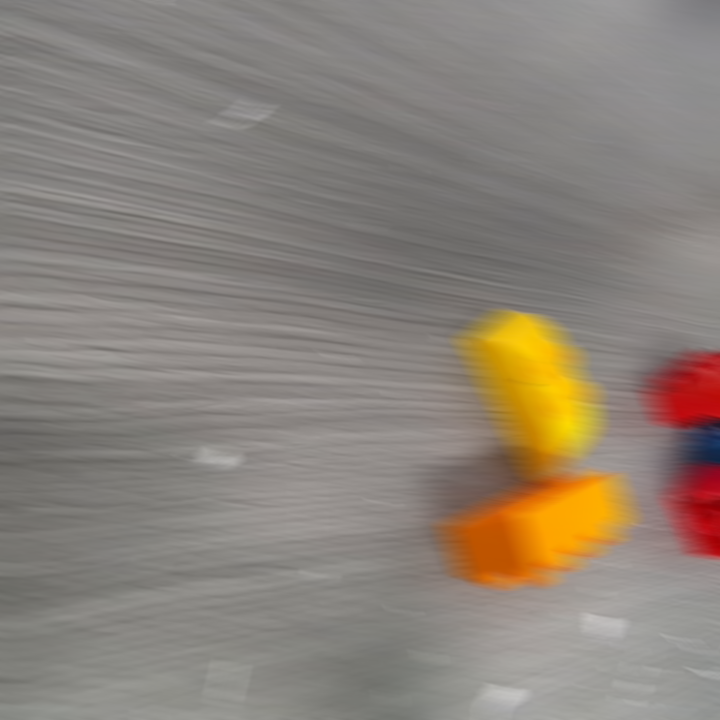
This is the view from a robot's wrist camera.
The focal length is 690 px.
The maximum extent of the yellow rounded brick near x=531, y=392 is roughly 0.058 meters.
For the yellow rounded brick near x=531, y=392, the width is 0.035 meters.
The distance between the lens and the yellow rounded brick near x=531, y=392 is 0.269 meters.
